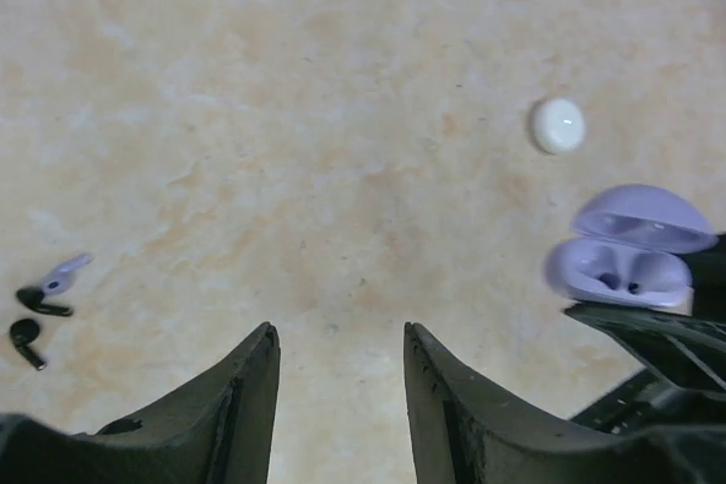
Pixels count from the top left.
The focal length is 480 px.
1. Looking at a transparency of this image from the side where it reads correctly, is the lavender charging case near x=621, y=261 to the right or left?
Right.
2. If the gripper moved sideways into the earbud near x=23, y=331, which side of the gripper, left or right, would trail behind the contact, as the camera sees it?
Right.
